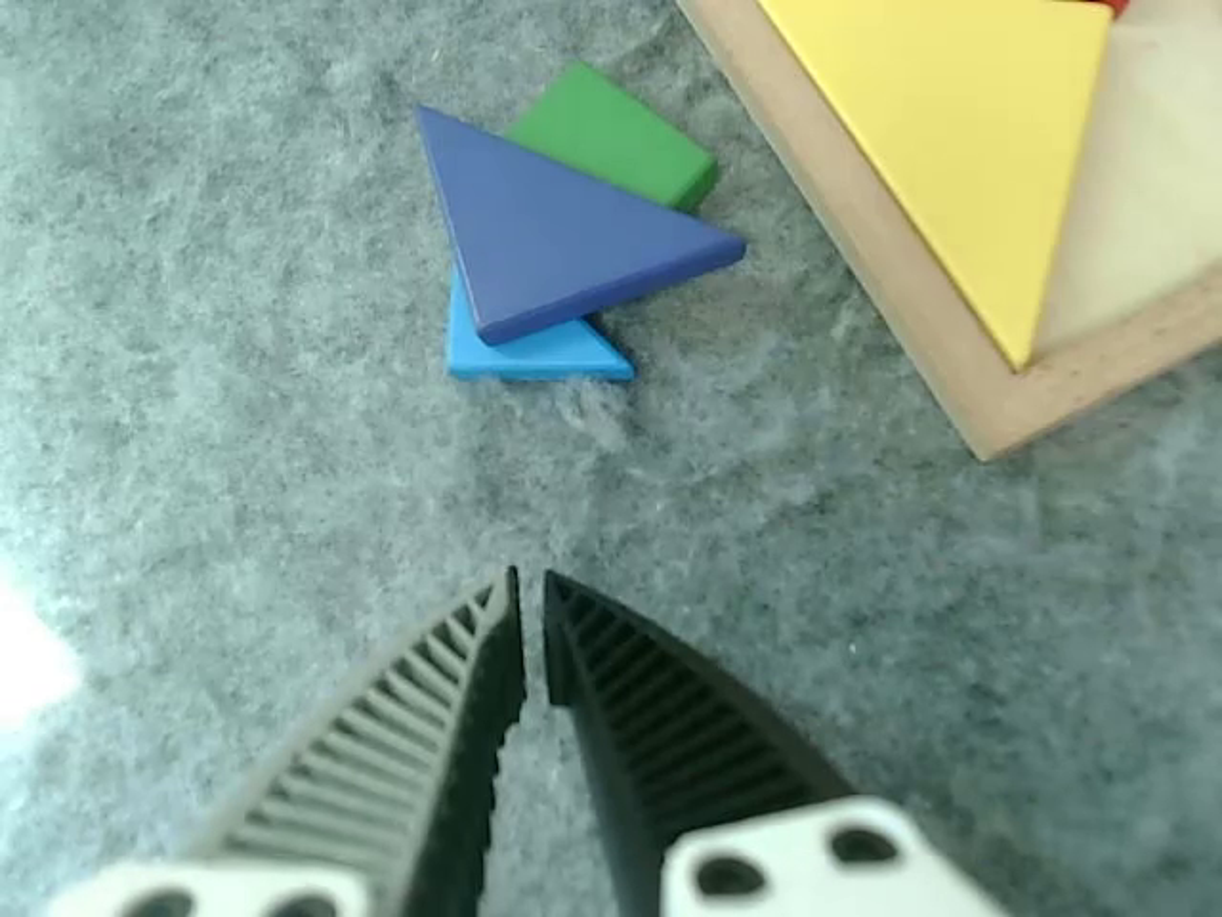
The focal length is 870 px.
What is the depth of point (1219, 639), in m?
0.133
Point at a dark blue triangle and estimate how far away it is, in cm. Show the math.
Position in the image: (564, 241)
Endpoints: (515, 338), (583, 174)
Span in the image = √((583 - 515)² + (338 - 174)²) = 178 px
Real span ≈ 2.9 cm
Depth = focal length × real span / span in the image = 870 × 2.9 / 178 = 14.2 cm
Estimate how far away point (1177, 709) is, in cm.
13.3
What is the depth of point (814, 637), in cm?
14.2
